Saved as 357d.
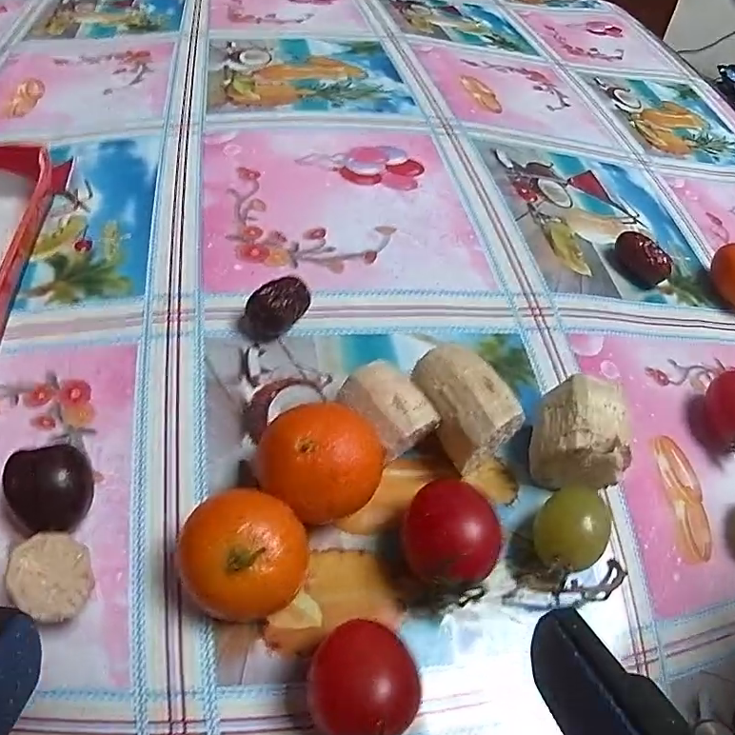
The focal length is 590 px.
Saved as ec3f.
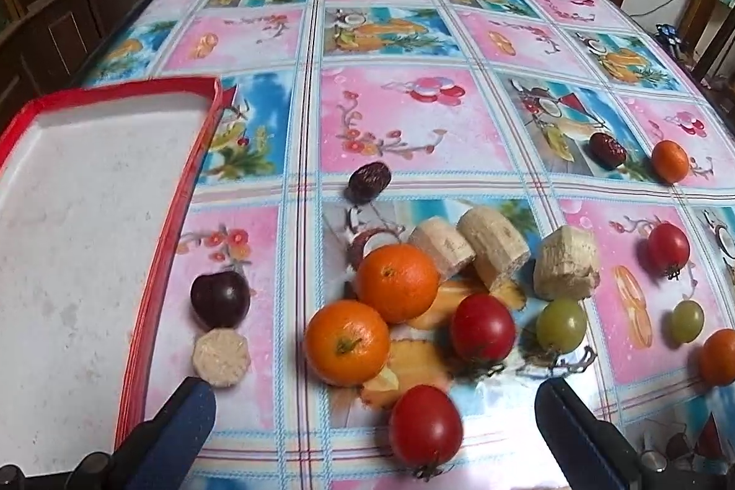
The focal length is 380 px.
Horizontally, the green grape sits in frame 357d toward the right.
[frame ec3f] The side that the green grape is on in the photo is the right.
